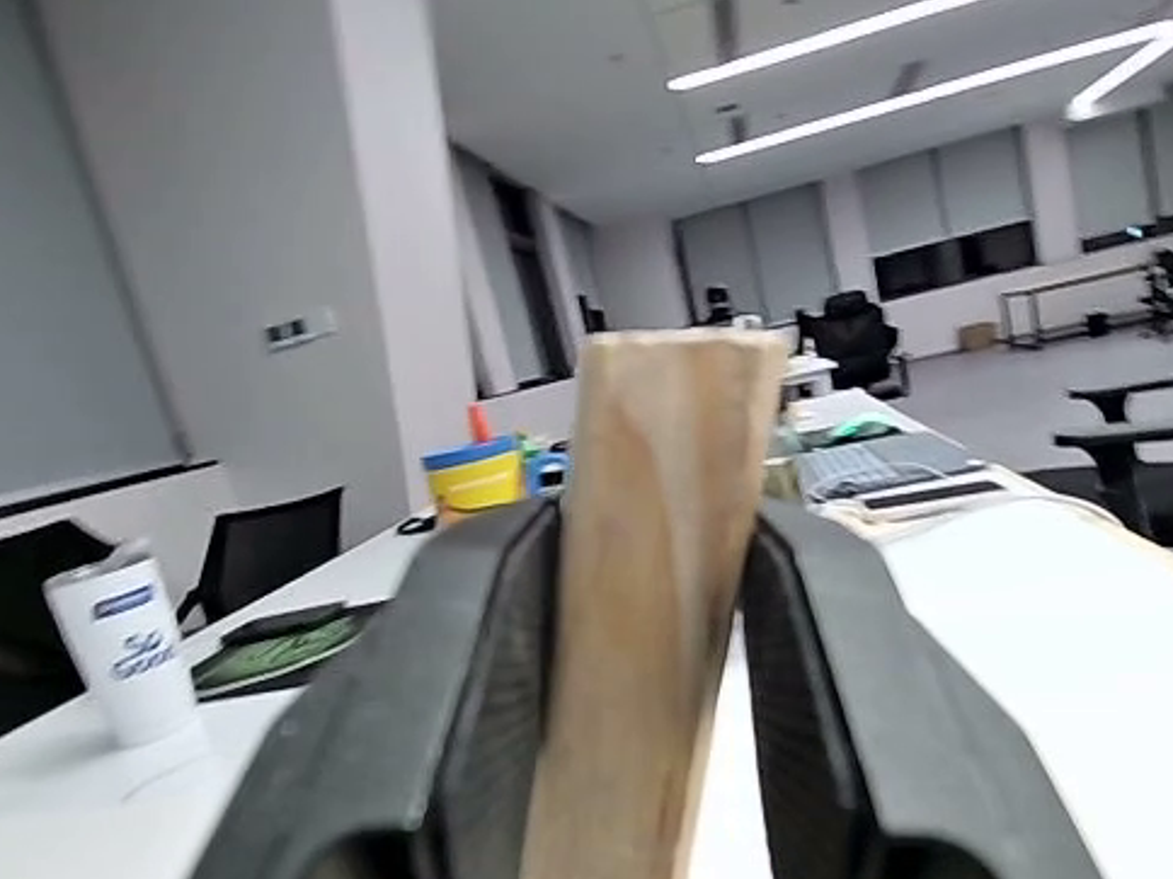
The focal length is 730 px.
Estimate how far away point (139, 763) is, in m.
0.63
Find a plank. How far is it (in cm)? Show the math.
Location: (674, 422)
Endpoints: (553, 676), (714, 697)
Size in pixels = √((714 − 553)² + (697 − 676)²) = 162 px
Physical size ≈ 2.0 cm
Depth = focal length × physical size ÷ size in pixels = 730 × 2.0 ÷ 162 = 9.0 cm
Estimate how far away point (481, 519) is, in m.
0.09
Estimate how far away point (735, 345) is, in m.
0.08
